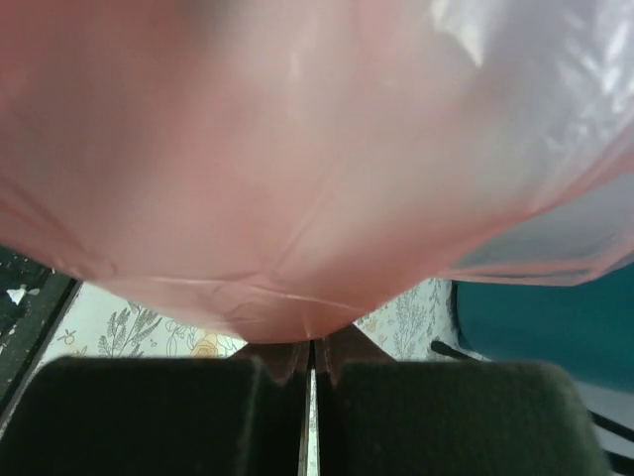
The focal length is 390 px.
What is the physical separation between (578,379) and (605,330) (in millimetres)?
102

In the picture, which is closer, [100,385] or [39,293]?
[100,385]

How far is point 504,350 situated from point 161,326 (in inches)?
19.40

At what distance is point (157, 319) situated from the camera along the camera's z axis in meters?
0.308

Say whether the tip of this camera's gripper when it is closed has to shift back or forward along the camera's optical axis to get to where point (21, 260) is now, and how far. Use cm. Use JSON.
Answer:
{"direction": "forward", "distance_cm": 10.2}

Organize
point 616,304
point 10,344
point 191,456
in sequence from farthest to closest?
point 616,304, point 10,344, point 191,456

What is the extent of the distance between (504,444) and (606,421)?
21.81 inches

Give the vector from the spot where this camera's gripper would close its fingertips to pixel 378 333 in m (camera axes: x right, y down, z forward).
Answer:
(0.081, 0.098, 0.352)

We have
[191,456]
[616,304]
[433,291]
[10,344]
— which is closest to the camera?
[191,456]

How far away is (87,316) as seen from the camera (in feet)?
0.898

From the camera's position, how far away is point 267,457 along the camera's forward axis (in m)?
0.048

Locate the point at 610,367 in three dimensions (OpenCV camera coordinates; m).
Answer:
(0.359, 0.153, 0.470)

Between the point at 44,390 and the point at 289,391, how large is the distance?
0.023 meters

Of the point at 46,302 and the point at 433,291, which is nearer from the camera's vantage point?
the point at 46,302

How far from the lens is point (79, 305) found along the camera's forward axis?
27.1 centimetres

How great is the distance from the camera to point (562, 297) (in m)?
0.500

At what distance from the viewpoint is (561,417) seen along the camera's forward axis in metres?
0.031

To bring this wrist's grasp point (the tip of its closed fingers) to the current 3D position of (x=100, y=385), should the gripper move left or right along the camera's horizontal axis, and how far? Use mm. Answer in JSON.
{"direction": "left", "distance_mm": 17}

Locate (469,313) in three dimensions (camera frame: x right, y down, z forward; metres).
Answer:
(0.235, 0.111, 0.601)

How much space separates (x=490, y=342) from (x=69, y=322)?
54.7 cm

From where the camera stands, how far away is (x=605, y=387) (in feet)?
1.655

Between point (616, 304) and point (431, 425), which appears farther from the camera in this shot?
point (616, 304)

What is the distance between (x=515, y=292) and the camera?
0.547 meters

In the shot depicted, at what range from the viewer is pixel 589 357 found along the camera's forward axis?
19.05 inches

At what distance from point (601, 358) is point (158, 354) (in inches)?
19.93

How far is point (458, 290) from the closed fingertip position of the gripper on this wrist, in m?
0.528

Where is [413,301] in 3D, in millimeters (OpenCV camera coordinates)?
(139, 86, 560)
